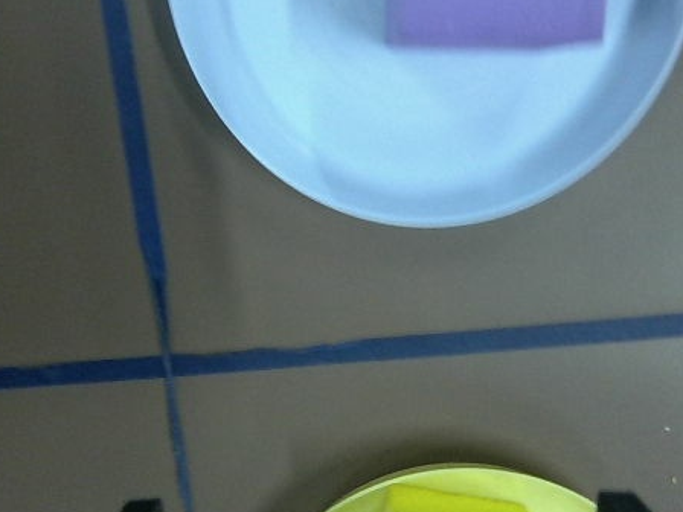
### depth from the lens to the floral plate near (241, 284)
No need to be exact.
no floral plate visible

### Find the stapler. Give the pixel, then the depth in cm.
not found

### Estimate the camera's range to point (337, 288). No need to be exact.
31 centimetres

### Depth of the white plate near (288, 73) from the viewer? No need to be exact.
28 centimetres

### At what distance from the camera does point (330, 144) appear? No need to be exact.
29 centimetres

